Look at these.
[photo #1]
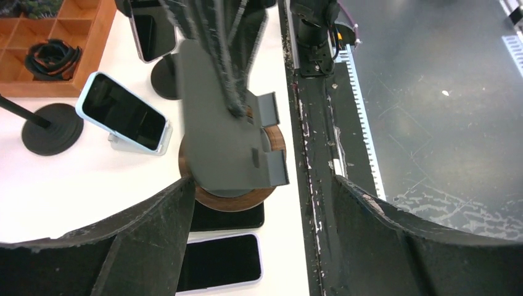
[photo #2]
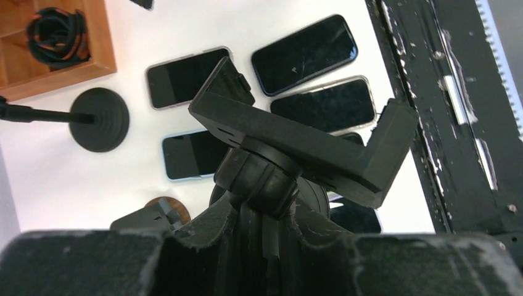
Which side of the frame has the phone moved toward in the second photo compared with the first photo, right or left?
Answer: right
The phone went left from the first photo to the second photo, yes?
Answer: no
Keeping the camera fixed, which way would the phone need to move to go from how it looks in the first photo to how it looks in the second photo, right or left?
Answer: right
